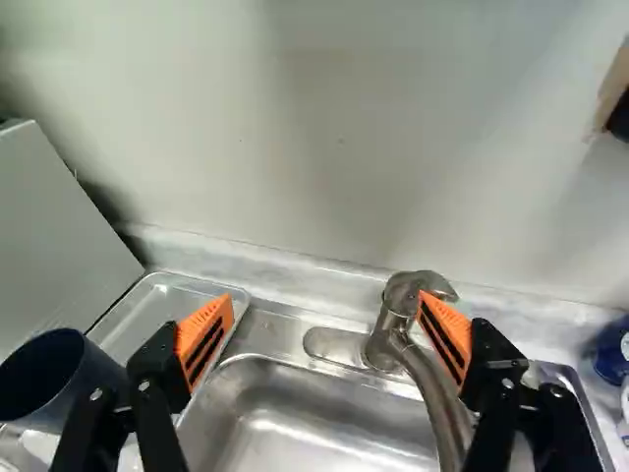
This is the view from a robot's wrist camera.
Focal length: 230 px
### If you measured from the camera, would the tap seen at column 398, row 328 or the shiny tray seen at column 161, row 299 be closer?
tap

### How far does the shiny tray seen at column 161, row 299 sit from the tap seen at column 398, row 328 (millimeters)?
455

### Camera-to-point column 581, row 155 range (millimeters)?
228

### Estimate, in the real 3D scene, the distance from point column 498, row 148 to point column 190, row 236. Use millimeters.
501

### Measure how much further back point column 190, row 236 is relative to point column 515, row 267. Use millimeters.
119

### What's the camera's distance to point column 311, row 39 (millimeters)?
220

